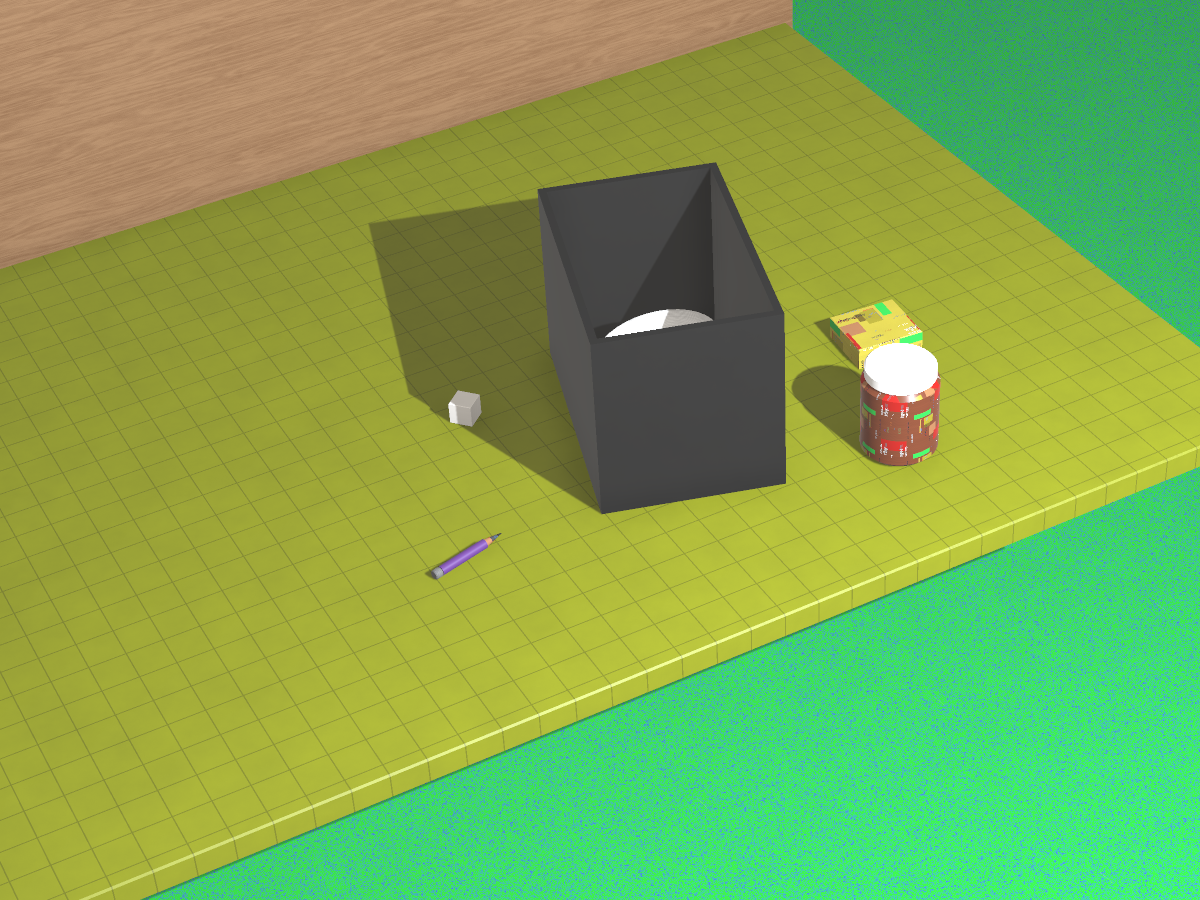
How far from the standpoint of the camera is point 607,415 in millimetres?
2626

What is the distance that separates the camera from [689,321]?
110.52 inches

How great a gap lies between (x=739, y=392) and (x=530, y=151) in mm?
755

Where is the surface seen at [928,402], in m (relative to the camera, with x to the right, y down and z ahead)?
(0.344, -0.050, 2.693)

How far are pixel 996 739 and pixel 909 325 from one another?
83.1cm

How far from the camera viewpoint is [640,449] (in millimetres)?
2662

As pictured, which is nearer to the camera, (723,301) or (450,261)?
(723,301)

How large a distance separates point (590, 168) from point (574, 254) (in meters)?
0.416

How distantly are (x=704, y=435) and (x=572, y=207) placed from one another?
0.322 m

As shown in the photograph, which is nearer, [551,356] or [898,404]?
[898,404]

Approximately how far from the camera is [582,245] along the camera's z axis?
2.847 m

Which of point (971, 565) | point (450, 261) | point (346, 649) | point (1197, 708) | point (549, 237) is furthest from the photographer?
point (971, 565)

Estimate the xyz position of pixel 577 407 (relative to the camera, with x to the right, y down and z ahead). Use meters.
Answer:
(-0.024, -0.046, 2.761)

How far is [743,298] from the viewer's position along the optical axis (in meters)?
2.751

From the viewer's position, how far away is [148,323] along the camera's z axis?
119.07 inches

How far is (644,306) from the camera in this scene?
9.560 feet

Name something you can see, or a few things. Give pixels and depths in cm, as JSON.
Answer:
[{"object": "block", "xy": [464, 408], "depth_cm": 282.1}, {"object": "box", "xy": [873, 330], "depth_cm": 289.2}]

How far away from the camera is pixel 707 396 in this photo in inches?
103.82
